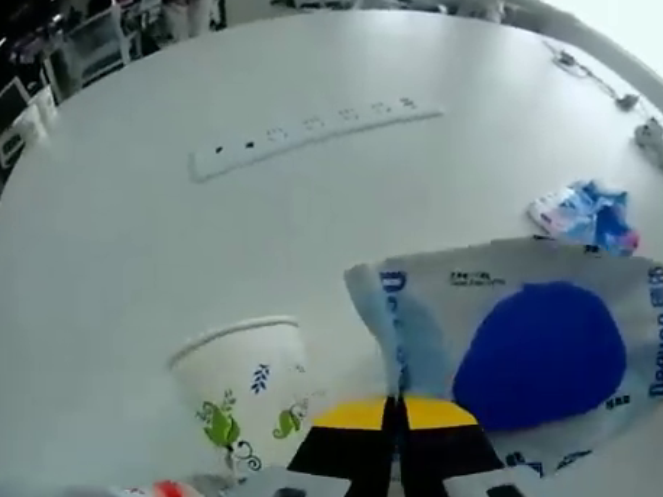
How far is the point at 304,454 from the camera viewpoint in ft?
0.241

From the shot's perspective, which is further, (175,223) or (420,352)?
(175,223)

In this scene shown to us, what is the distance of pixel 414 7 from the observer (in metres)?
1.465

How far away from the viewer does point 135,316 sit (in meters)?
0.196

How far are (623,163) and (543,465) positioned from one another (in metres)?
0.527

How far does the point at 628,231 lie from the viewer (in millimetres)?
224

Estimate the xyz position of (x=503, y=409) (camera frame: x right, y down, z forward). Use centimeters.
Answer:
(7.8, 7.5, 11.2)

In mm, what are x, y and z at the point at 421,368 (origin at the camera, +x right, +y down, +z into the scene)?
(38, 52, 121)

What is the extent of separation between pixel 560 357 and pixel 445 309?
68mm

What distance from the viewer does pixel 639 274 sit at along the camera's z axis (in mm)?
114

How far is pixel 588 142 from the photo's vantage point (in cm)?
34.9

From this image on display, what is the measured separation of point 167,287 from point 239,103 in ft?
0.839

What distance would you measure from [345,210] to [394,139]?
115 millimetres

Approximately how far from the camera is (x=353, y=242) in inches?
9.04

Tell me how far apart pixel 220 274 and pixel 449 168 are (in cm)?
22.8

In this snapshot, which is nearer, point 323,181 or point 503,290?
point 503,290

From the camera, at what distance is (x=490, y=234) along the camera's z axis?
0.771 ft

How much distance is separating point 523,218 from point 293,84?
33.4 centimetres

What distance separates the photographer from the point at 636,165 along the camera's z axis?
33.6 centimetres

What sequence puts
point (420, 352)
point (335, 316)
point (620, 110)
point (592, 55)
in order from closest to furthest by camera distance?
1. point (420, 352)
2. point (335, 316)
3. point (620, 110)
4. point (592, 55)

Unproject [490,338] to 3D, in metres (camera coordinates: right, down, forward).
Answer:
(0.070, 0.040, 0.120)

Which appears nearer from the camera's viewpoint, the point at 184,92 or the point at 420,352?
the point at 420,352

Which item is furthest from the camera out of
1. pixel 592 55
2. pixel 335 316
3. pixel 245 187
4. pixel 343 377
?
pixel 592 55
